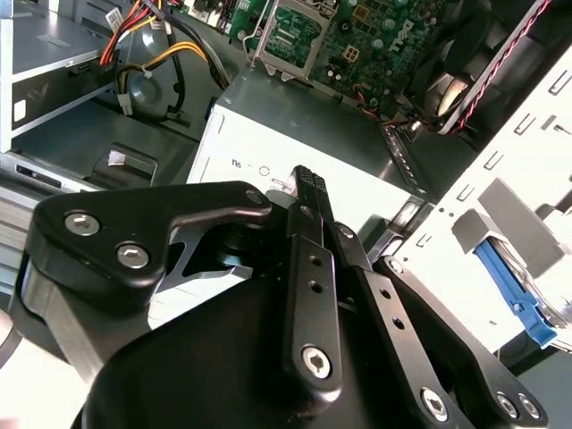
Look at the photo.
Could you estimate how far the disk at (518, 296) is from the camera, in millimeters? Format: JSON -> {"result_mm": 308}
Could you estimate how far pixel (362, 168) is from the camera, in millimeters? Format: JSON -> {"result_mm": 214}
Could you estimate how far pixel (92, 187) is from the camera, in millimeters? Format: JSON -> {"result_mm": 218}
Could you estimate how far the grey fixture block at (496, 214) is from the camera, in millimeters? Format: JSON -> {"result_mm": 341}
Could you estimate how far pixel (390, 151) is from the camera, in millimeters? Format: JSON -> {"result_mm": 272}
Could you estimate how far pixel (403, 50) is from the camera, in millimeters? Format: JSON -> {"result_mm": 298}
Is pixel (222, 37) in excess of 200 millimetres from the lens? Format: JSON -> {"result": true}
